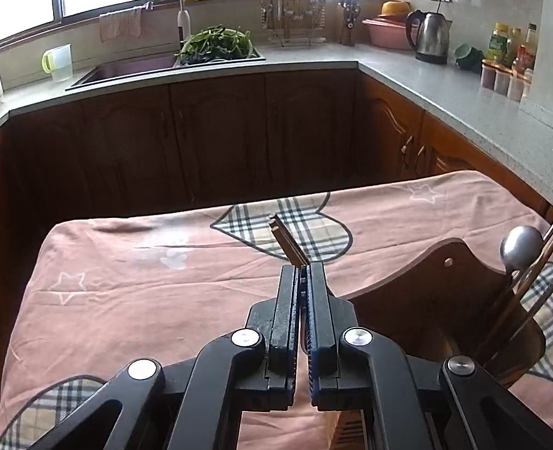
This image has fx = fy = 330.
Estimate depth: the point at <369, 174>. The depth is 1.22 m.
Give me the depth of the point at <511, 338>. Roughly 0.18 m.
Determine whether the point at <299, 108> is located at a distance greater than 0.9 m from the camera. Yes
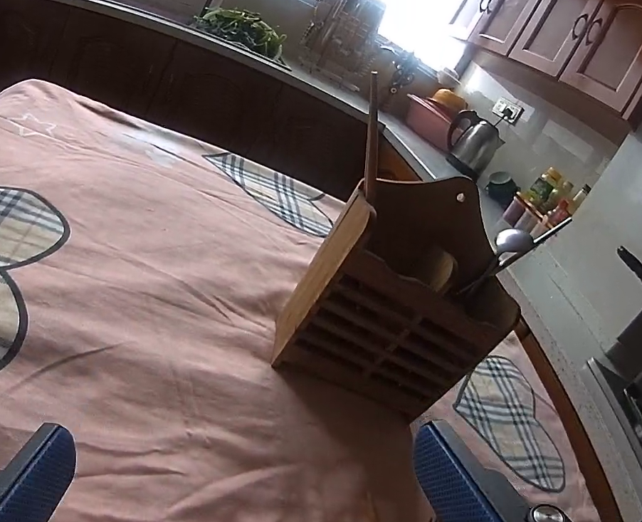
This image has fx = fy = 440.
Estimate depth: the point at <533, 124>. The depth is 1.54 m.
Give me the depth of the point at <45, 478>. Roughly 0.08 m.
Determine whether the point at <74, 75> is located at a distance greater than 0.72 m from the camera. Yes
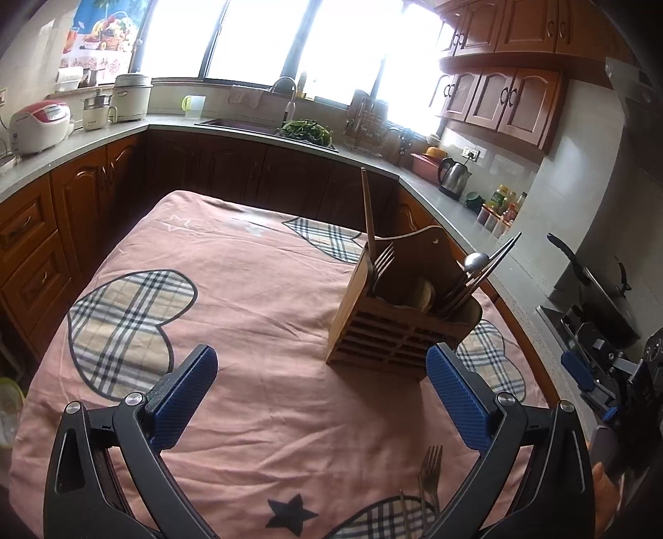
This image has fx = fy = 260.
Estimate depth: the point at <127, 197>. The depth is 1.03 m.
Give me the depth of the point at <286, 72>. Roughly 1.45 m.
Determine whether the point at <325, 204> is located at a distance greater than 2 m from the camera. No
